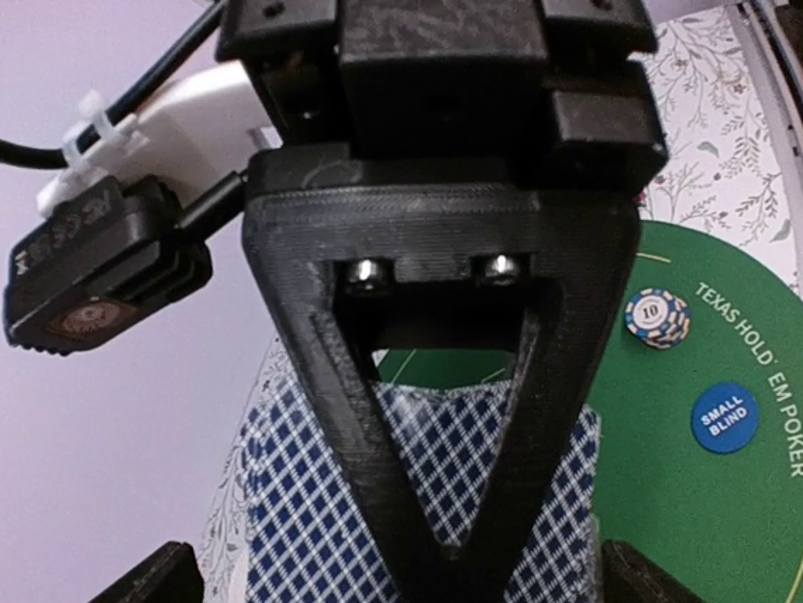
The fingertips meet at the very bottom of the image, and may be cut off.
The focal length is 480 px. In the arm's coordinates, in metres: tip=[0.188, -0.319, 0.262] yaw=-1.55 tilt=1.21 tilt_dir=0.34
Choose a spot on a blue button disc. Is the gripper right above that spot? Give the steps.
Blue button disc: pixel (726, 412)
Spot straight below the gripper: (396, 574)
Error right in the picture ≈ 0.078 m
Error up in the picture ≈ 0.101 m
Picture right, in the arm's axes = (cos(yaw), sin(yaw)) = (cos(-1.55), sin(-1.55)) = (0.021, -1.000)
Picture up, in the arm's axes = (-sin(yaw), cos(yaw)) = (1.000, 0.021)
Move = error right · picture right + error up · picture up = 0.078 · (0.021, -1.000) + 0.101 · (1.000, 0.021) = (0.103, -0.076) m
New position = tip + move = (0.188, -0.319) + (0.103, -0.076) = (0.291, -0.395) m
Length of the move = √(0.103² + (-0.076)²) = 0.128 m
Lined up (within 0.02 m)? 0.128 ≥ 0.02, so no
